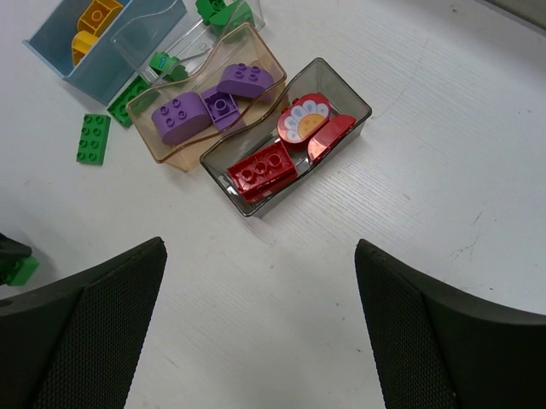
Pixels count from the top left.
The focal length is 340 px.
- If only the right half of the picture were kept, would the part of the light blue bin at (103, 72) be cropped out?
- yes
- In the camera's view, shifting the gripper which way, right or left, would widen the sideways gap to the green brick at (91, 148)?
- right
